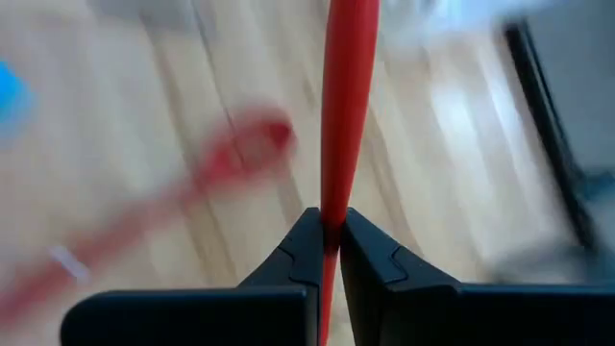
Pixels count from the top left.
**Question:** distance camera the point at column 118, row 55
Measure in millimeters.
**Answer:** 263

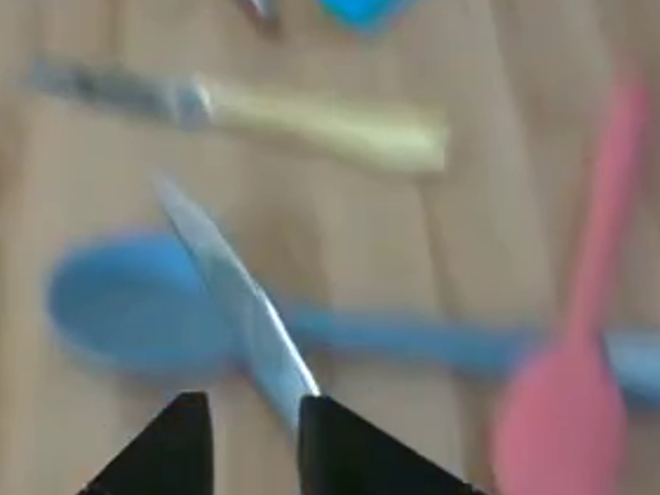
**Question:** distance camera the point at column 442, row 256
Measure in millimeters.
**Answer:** 328

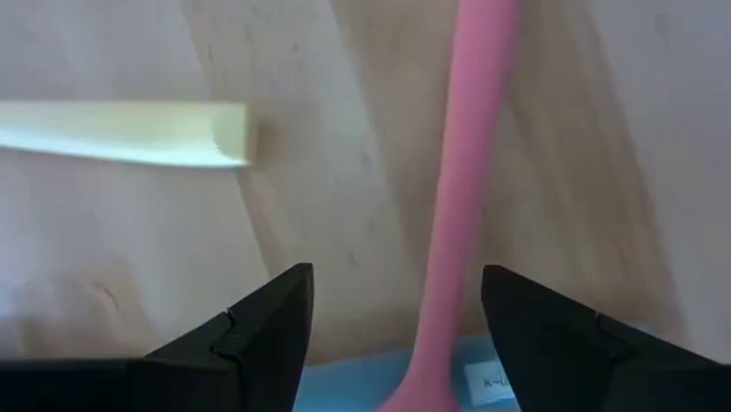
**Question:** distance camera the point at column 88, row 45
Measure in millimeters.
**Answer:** 125

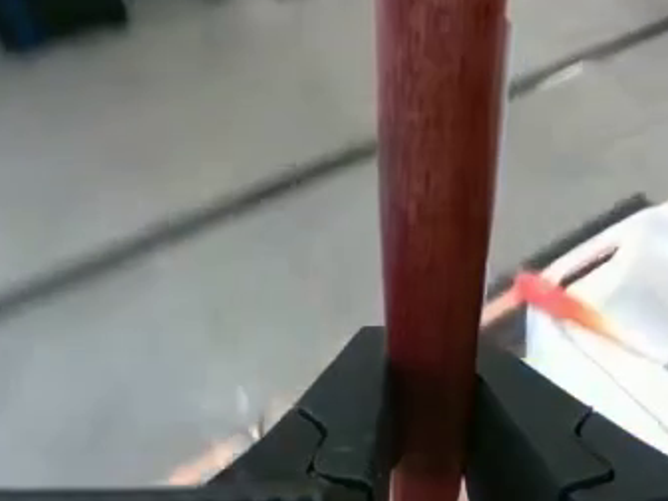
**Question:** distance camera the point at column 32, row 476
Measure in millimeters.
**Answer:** 1293

